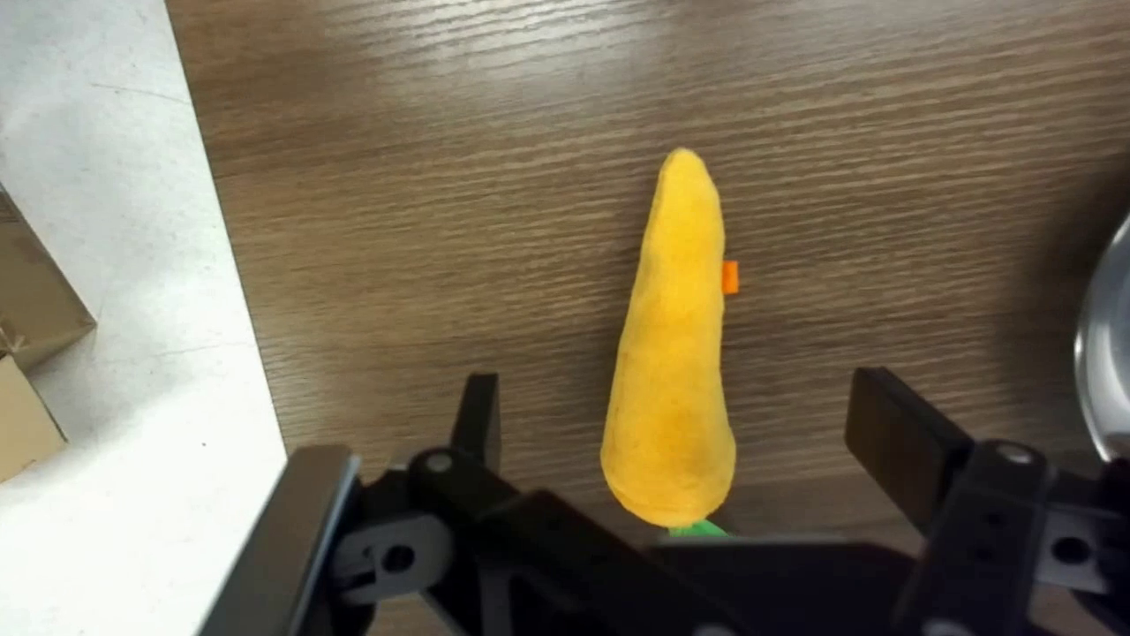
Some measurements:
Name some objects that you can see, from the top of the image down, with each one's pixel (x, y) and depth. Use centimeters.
1. brown cardboard box: [41, 314]; 96.8 cm
2. yellow plush carrot: [668, 453]; 18.9 cm

